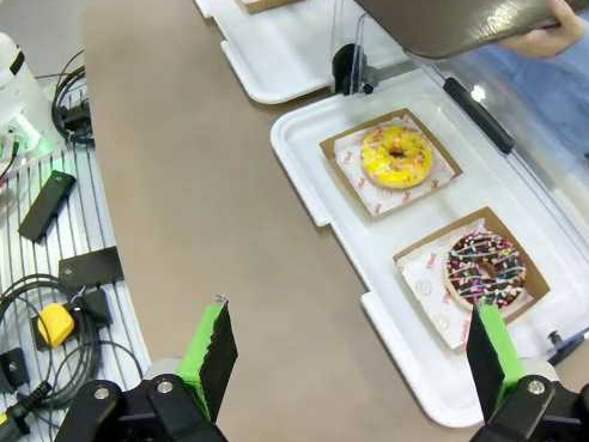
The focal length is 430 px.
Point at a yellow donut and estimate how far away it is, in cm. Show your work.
Position in the image: (395, 155)
Endpoints: (362, 157), (432, 157)
Apparent span = 432 - 362 = 70 px
True span ≈ 9.2 cm
Distance from the camera = focal length × true span / apparent span = 430 × 9.2 / 70 = 56.5 cm
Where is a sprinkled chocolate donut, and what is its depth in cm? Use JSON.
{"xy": [486, 267], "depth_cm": 45.2}
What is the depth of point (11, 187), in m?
0.735
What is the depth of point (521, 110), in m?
0.382
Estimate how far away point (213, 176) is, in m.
0.572
